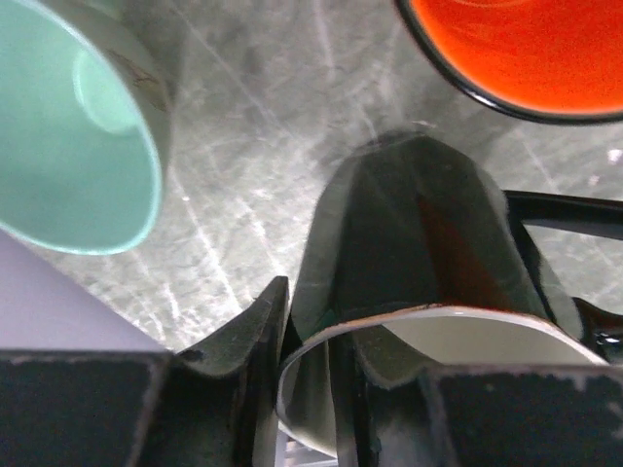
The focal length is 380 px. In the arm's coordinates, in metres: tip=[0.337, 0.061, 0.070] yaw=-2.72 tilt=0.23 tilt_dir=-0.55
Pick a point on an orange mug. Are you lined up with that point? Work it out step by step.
Orange mug: pixel (526, 49)
Where the gripper would land: (313, 284)
Offset right in the image ≈ 0.052 m
Offset up in the image ≈ 0.086 m
Image right, in the arm's axes = (cos(yaw), sin(yaw)) = (cos(-2.72), sin(-2.72)) = (-0.912, -0.409)
Image up, in the arm's axes = (-sin(yaw), cos(yaw)) = (0.409, -0.912)
Move = offset right × image right + offset up × image up = 0.052 × (-0.912, -0.409) + 0.086 × (0.409, -0.912) = (-0.012, -0.100) m
New position = tip + move = (0.337, 0.061) + (-0.012, -0.100) = (0.325, -0.039) m
Distance to move = √((-0.012)² + (-0.100)²) = 0.101 m
Lined up (within 0.02 m)? 0.101 ≥ 0.02, so no
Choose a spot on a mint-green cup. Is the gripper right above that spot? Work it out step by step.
Mint-green cup: pixel (68, 136)
Where the gripper would land: (313, 284)
Offset right in the image ≈ -0.117 m
Offset up in the image ≈ 0.038 m
Image right, in the arm's axes = (cos(yaw), sin(yaw)) = (cos(-2.72), sin(-2.72)) = (-0.912, -0.409)
Image up, in the arm's axes = (-sin(yaw), cos(yaw)) = (0.409, -0.912)
Move = offset right × image right + offset up × image up = -0.117 × (-0.912, -0.409) + 0.038 × (0.409, -0.912) = (0.122, 0.013) m
New position = tip + move = (0.337, 0.061) + (0.122, 0.013) = (0.459, 0.074) m
Distance to move = √(0.122² + 0.013²) = 0.123 m
Lined up (within 0.02 m)? 0.123 ≥ 0.02, so no
